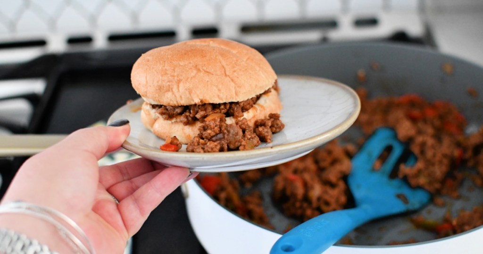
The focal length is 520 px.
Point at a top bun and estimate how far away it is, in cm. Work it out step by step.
Position in the image: (202, 73)
Opposite edges: (131, 76), (273, 70)
Apparent size = sqrt((273 - 131)**2 + (76 - 70)**2) = 142 px
True size ~ 10.2 cm
Depth = focal length * true size / apparent size = 520 * 10.2 / 142 = 37.4 cm
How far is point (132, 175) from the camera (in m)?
0.414
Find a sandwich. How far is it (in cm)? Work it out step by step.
Position in the image: (207, 95)
Opposite edges: (131, 79), (280, 111)
Apparent size = sqrt((280 - 131)**2 + (111 - 79)**2) = 152 px
True size ~ 11.0 cm
Depth = focal length * true size / apparent size = 520 * 11.0 / 152 = 37.6 cm
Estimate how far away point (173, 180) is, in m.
0.366
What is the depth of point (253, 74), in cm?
38.3
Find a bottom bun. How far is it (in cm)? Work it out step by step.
Position in the image: (192, 129)
Opposite edges: (145, 127), (281, 105)
Apparent size = sqrt((281 - 145)**2 + (127 - 105)**2) = 138 px
True size ~ 10.3 cm
Depth = focal length * true size / apparent size = 520 * 10.3 / 138 = 38.8 cm
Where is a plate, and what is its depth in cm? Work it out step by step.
Position in the image: (295, 141)
Opposite edges: (123, 147), (359, 110)
Apparent size = sqrt((359 - 123)**2 + (147 - 110)**2) = 239 px
True size ~ 17.4 cm
Depth = focal length * true size / apparent size = 520 * 17.4 / 239 = 37.9 cm
